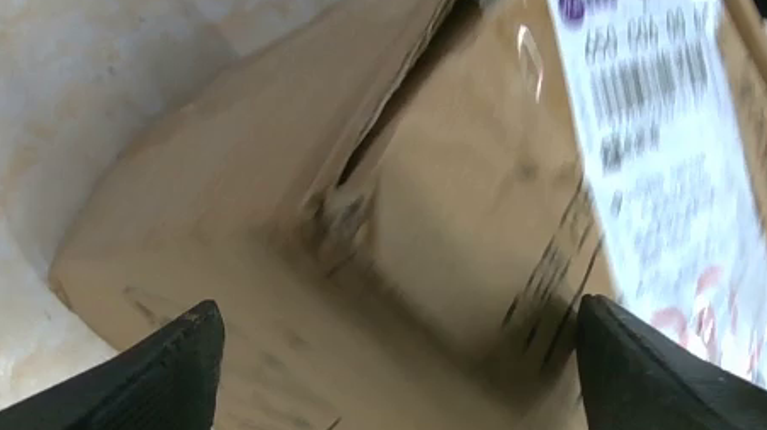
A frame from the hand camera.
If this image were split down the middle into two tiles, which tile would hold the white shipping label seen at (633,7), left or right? Right.
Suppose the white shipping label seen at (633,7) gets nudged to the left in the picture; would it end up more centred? Yes.
